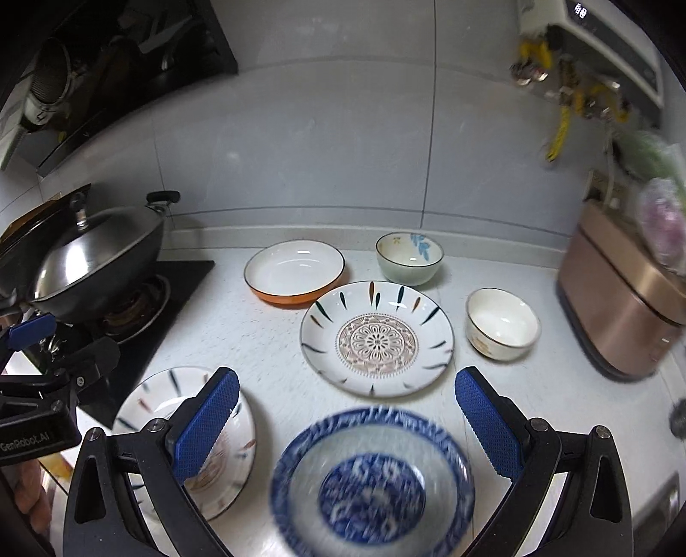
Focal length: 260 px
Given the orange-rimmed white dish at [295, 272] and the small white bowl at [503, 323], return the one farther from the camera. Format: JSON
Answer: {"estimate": "orange-rimmed white dish"}
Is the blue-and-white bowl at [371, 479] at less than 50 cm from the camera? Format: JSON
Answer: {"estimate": true}
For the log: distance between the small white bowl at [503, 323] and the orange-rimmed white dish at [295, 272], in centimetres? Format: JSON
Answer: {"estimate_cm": 35.7}
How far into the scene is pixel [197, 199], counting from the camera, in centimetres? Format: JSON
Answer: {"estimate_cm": 53.0}
